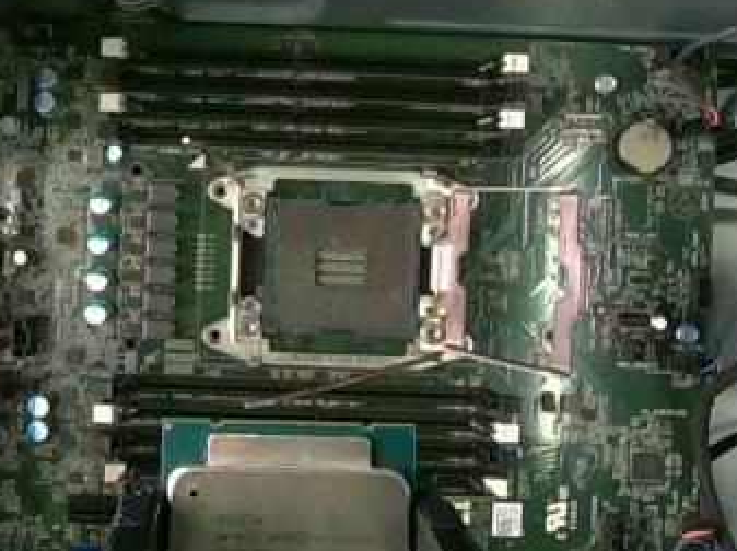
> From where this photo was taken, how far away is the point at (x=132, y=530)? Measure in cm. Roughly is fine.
about 13 cm
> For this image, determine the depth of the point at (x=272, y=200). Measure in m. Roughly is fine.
about 0.33 m
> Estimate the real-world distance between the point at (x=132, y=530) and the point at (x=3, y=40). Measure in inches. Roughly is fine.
about 10 in
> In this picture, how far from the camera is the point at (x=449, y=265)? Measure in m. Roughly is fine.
about 0.33 m
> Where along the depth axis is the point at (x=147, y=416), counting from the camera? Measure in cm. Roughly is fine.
about 33 cm
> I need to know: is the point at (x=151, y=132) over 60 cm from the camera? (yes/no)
no
